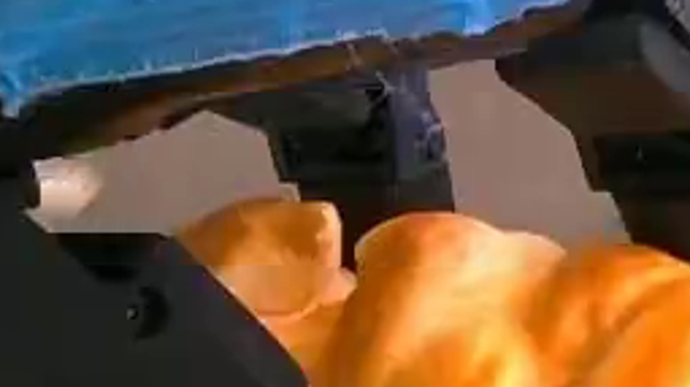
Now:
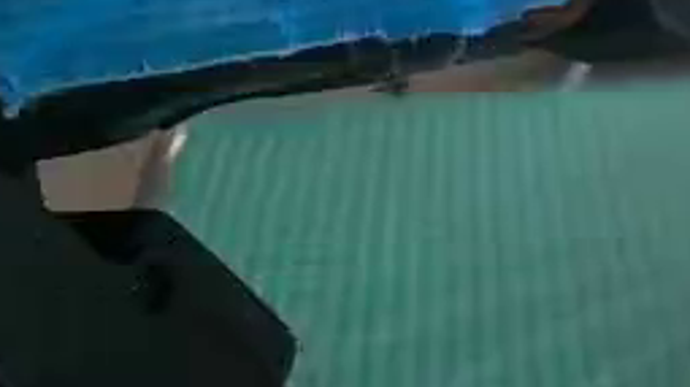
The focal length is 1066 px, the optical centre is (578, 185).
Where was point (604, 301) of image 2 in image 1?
out of view
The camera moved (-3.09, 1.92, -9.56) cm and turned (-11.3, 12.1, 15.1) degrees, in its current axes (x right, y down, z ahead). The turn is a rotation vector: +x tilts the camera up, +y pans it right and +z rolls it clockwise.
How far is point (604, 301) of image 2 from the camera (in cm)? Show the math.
Same point in image 1: out of view, so can't triangulate
Depth by eye ≈ 38.9 cm
